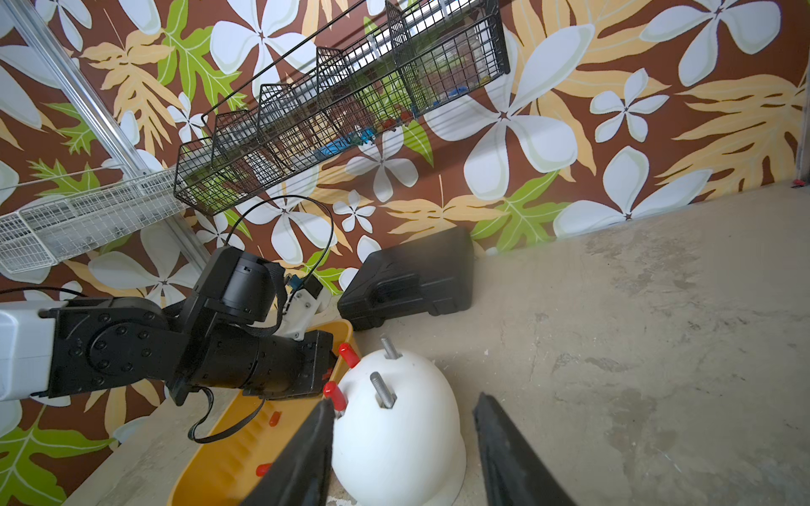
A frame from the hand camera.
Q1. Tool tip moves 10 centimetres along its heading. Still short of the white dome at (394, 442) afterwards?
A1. No.

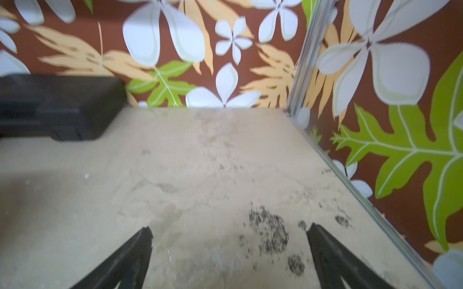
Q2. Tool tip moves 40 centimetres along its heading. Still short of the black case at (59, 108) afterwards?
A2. No.

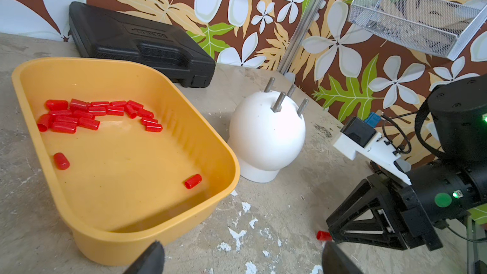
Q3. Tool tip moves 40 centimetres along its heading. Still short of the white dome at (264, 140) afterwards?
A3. No.

